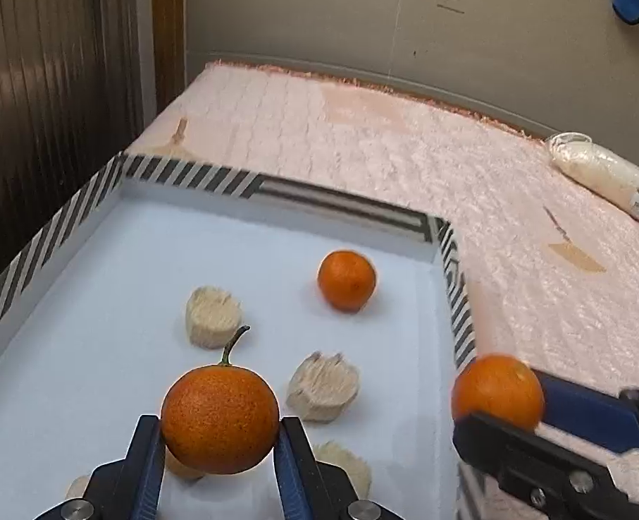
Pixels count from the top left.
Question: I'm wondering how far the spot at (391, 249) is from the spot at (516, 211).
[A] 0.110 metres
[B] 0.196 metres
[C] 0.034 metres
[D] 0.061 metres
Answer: [B] 0.196 metres

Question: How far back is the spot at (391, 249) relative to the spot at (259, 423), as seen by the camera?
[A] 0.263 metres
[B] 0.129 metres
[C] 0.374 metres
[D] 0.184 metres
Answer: [D] 0.184 metres

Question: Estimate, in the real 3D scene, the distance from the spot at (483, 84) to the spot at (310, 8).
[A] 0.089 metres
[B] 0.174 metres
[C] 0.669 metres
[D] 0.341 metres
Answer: [D] 0.341 metres

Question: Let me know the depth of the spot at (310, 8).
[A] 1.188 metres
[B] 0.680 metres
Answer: [B] 0.680 metres

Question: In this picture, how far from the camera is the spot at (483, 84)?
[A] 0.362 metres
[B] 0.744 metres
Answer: [B] 0.744 metres

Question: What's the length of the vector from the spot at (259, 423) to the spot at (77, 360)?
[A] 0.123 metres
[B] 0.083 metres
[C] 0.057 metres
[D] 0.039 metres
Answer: [A] 0.123 metres

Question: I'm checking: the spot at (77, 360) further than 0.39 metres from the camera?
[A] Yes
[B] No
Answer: [B] No

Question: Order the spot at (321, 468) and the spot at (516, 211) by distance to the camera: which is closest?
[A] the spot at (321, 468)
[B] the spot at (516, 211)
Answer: [A] the spot at (321, 468)

